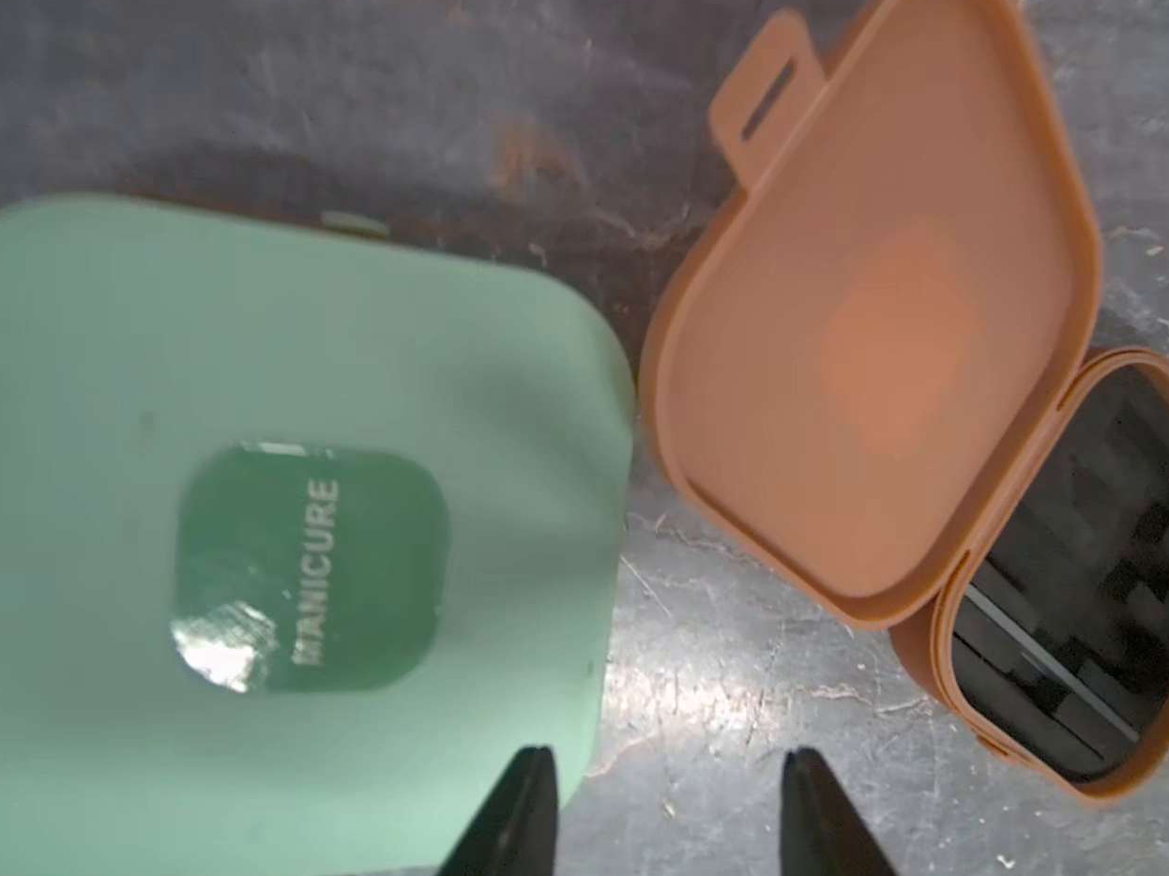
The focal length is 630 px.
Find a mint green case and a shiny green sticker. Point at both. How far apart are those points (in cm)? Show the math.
Mint green case: at (271, 452), depth ≈ 10.1 cm
Shiny green sticker: at (314, 534), depth ≈ 10.4 cm
Difference across the image ≈ 1.4 cm
Depth difference = 10.4 - 10.1 = 0.3 cm
Total distance = √(difference across the image² + depth difference²) = √(1.4² + 0.3²) = 1.4 cm
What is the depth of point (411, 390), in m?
0.11
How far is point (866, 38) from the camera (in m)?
0.12
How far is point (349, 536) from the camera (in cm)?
10.6
